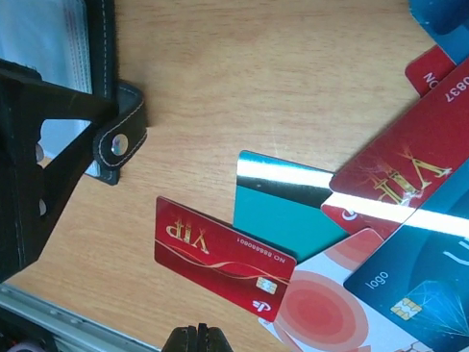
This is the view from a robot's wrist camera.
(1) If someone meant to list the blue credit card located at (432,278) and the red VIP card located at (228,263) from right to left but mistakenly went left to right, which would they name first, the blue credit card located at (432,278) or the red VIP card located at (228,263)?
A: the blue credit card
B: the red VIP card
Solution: B
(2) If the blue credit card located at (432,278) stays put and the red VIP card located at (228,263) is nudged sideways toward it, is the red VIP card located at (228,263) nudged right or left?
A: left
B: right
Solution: B
